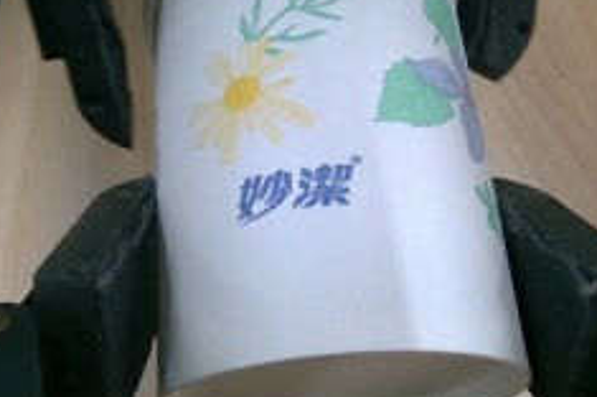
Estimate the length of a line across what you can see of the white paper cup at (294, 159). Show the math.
Actual size: about 4.7 cm
Opposite edges: (159, 165), (482, 153)
Apparent size = sqrt((482 - 159)^2 + (165 - 153)^2) = 323 px
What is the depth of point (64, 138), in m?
0.238
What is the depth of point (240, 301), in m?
0.067
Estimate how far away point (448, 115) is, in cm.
7.6
